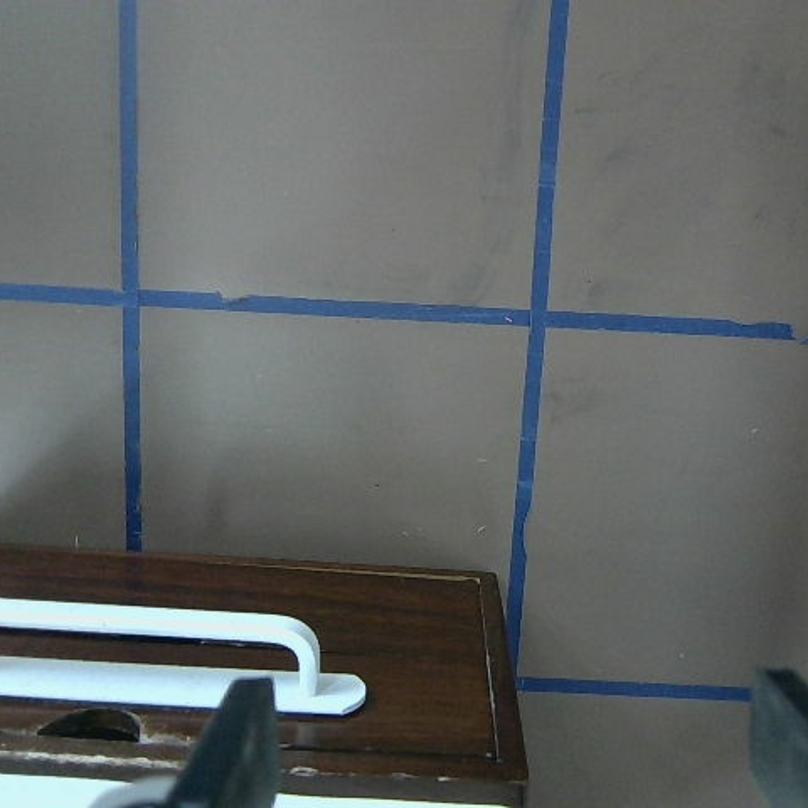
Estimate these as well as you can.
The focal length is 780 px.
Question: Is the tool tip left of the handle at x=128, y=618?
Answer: no

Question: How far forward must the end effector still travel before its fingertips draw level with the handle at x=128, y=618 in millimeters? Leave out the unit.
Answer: 166

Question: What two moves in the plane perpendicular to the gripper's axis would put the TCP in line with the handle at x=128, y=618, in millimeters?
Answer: 148 left; 47 down

